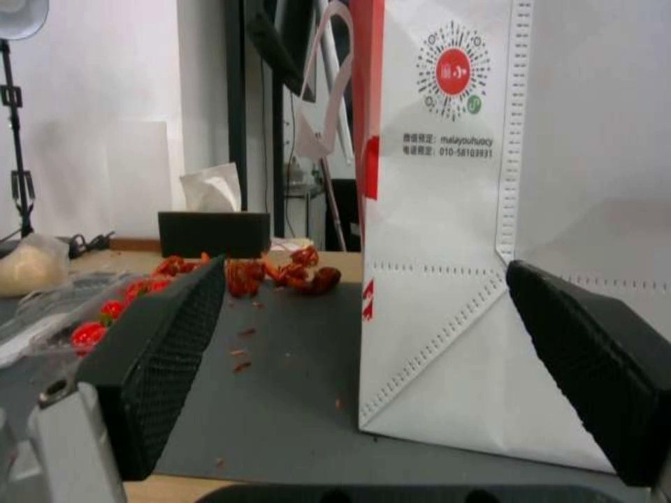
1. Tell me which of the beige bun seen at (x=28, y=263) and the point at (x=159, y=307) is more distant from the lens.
I think the beige bun seen at (x=28, y=263).
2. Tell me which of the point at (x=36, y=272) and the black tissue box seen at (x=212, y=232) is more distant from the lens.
I think the black tissue box seen at (x=212, y=232).
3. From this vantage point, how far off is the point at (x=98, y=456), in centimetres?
Close to 6.1 centimetres.
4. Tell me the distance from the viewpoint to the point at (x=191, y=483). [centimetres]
That's 22.3 centimetres.
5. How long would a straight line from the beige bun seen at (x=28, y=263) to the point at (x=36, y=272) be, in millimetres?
~15 millimetres
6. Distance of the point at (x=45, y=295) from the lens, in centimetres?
About 49.2 centimetres from the camera.
